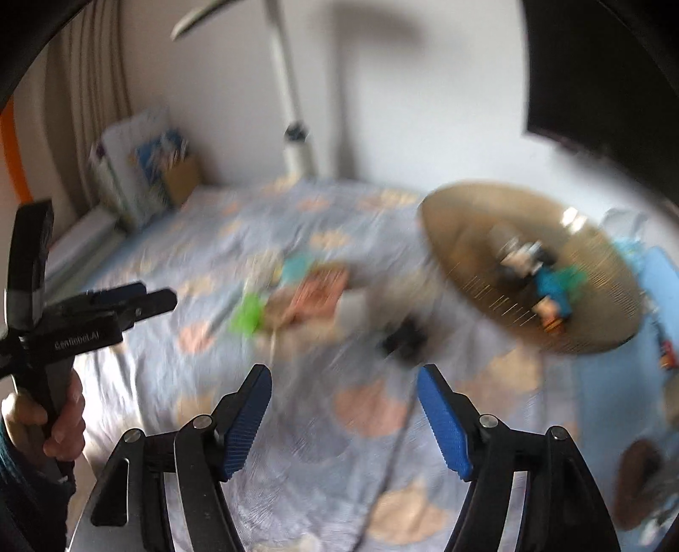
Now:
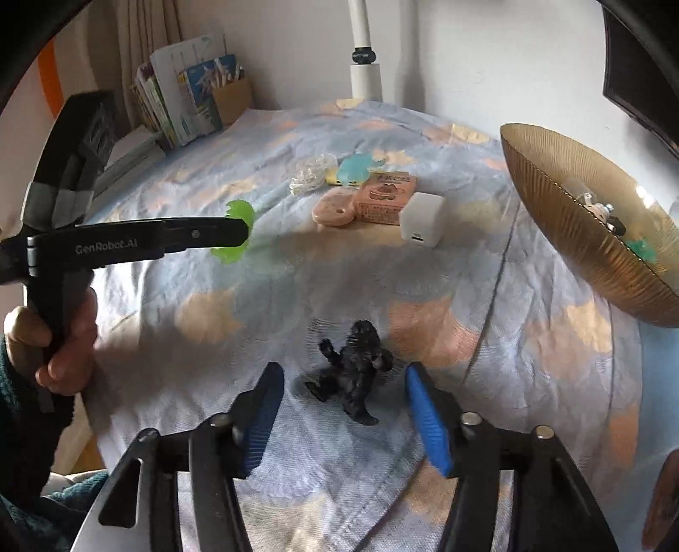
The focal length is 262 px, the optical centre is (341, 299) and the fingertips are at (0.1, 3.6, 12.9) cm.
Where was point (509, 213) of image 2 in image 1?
[434, 283]
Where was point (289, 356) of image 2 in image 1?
[267, 443]
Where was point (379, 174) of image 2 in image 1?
[316, 272]
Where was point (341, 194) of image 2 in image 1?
[286, 294]
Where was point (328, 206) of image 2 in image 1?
[276, 307]
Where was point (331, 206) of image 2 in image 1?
[279, 307]
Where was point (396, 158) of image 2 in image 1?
[333, 239]
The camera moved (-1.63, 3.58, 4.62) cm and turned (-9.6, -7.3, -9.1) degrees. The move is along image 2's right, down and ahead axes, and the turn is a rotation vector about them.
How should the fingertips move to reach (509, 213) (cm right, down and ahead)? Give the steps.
In image 1: (434, 283)
Lens distortion: too large to triangulate
Estimated depth: about 19.3 cm
Right of the camera: about 15.2 cm
Down from the camera: about -7.8 cm
Offset = (right, down, depth) - fingertips = (15.2, -7.8, 19.3) - (0.1, 3.6, 12.9) = (15.1, -11.4, 6.4) cm
Between the fingers? no
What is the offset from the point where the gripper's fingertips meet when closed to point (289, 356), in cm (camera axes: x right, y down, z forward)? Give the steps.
In image 1: (267, 443)
Lens distortion: too large to triangulate
Estimated depth: about 13.5 cm
Right of the camera = (x - centre x) * depth / focal length = (289 - 341) * 13.5 / 262 = -2.7 cm
Down from the camera = (y - centre y) * depth / focal length = (356 - 299) * 13.5 / 262 = 2.9 cm
Offset = (right, down, depth) - fingertips = (-2.7, 2.9, 13.5) - (0.1, 3.6, 12.9) = (-2.8, -0.7, 0.6) cm
Between the fingers? maybe
